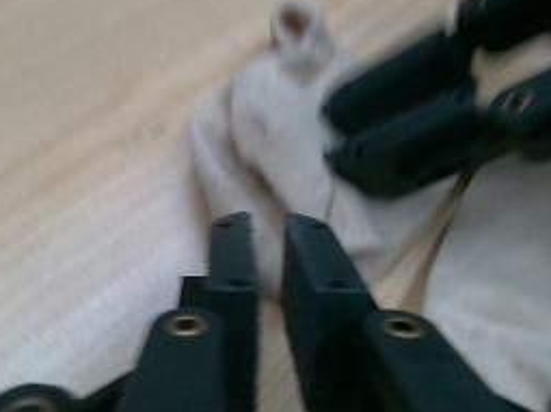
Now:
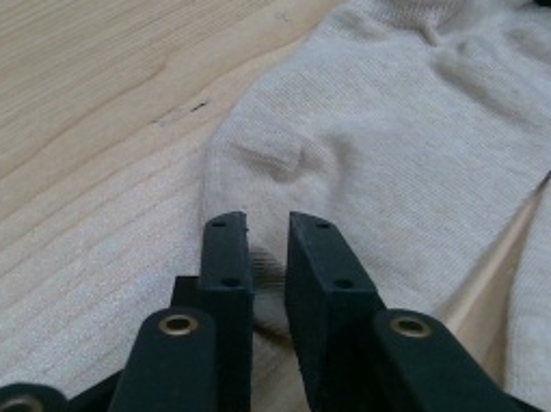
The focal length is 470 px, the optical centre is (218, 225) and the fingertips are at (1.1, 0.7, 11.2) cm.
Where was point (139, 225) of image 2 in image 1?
[104, 240]
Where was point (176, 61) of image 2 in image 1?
[136, 88]
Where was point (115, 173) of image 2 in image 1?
[82, 194]
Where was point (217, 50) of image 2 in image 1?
[173, 77]
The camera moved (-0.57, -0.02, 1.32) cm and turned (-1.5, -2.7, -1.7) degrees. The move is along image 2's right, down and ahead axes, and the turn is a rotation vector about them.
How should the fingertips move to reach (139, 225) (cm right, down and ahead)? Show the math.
Same point in image 1: (104, 240)
Lens distortion: small
With the camera's turn undone = (104, 240) rotated by (1.5, 2.7, 1.7) degrees = (127, 225)
Disparity in x = 127 - 139 = -12 px
Pixels from centre = 127 - 218 = -91 px
Depth = (focal length * move right - pixels from centre * move ahead) / disparity = (470 * (-0.57) - (-91) * 1.32) / (-12) = (-267.9 - (-120.12)) / (-12) = -147.78 / (-12) = 12.3 cm
Right of the camera = (x - centre x) * depth / focal length = (139 - 218) * 12.3 / 470 = -2.1 cm
Down from the camera = (y - centre y) * depth / focal length = (225 - 225) * 12.3 / 470 = 0.0 cm
Offset = (right, down, depth) - fingertips = (-2.1, 0.0, 12.3) - (1.1, 0.7, 11.2) = (-3.2, -0.7, 1.1) cm
Between the fingers? maybe
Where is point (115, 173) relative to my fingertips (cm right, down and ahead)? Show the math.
Same point in image 1: (82, 194)
Lens distortion: small
With the camera's turn undone = (82, 194) rotated by (1.5, 2.7, 1.7) degrees = (107, 178)
Disparity in x = 107 - 115 = -8 px, too small to triangulate
Depth ~ 12.9 cm
Right of the camera = (x - centre x) * depth / focal length = (115 - 218) * 12.9 / 470 = -2.8 cm
Down from the camera = (y - centre y) * depth / focal length = (173 - 225) * 12.9 / 470 = -1.4 cm
Offset = (right, down, depth) - fingertips = (-2.8, -1.4, 12.9) - (1.1, 0.7, 11.2) = (-3.9, -2.1, 1.7) cm
Between the fingers? no
